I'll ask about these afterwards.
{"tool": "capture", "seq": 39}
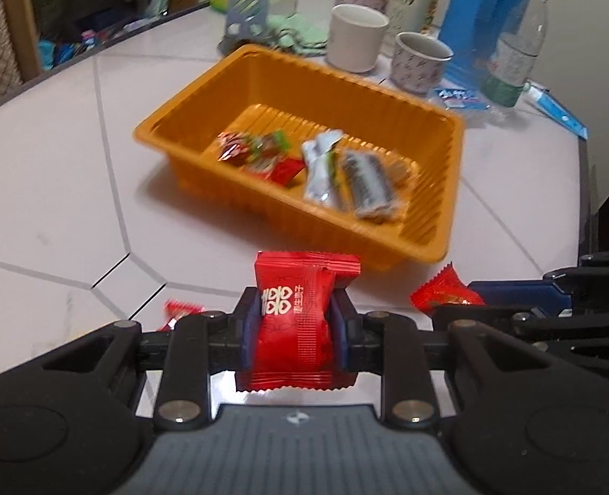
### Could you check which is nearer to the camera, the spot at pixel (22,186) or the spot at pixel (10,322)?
The spot at pixel (10,322).

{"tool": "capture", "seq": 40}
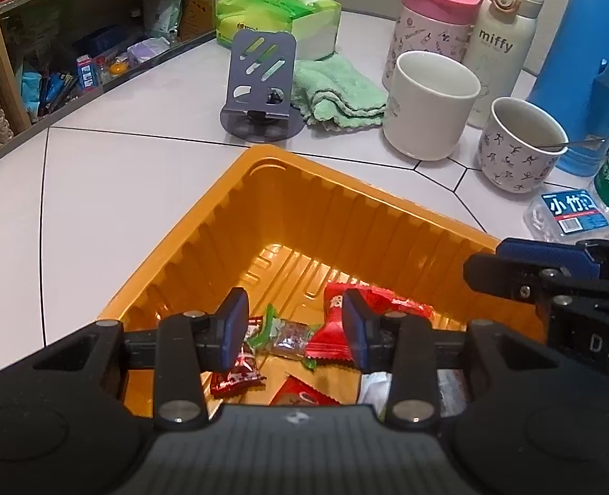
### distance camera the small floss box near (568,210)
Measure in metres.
0.315 m.

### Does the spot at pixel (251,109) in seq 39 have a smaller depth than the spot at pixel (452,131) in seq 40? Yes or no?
No.

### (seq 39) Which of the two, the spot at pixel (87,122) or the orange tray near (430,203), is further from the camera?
The spot at pixel (87,122).

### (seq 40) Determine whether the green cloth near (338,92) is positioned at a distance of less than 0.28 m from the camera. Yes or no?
No.

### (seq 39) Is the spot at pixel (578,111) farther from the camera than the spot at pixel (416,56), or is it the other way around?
The spot at pixel (578,111).

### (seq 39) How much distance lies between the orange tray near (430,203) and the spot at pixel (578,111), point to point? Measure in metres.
1.037 m.

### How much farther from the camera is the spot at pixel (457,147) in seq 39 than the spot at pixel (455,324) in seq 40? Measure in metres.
0.092 m.

